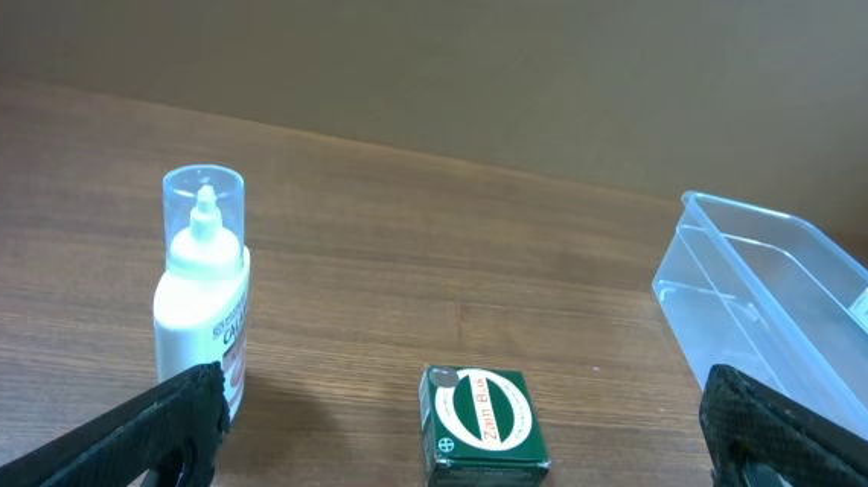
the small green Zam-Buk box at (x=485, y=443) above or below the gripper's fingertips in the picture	Below.
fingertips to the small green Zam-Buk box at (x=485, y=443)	177 millimetres.
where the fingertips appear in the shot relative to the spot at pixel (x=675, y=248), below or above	Below.
